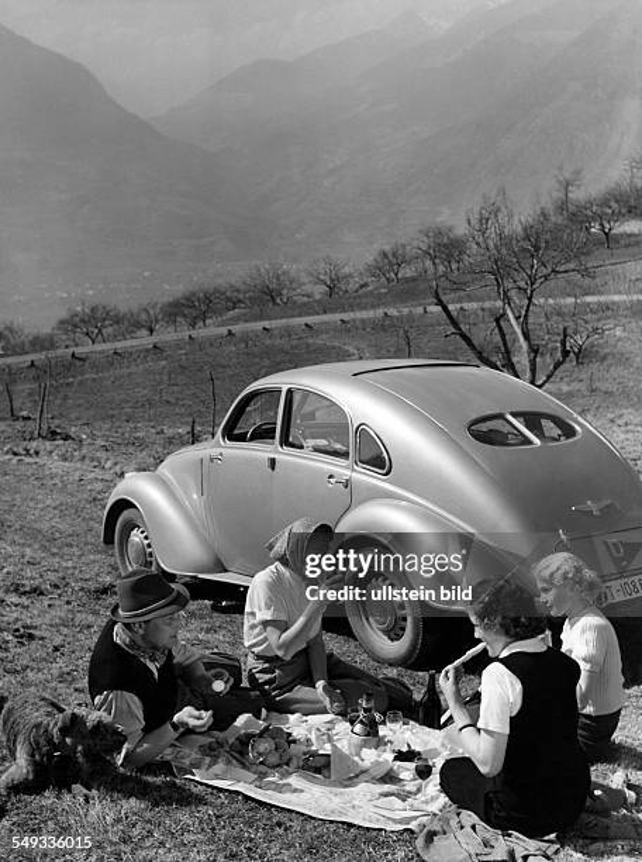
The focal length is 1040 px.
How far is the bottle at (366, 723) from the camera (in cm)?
535.9
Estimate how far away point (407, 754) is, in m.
5.20
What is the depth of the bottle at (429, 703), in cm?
576.2
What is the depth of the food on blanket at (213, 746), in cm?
529.7
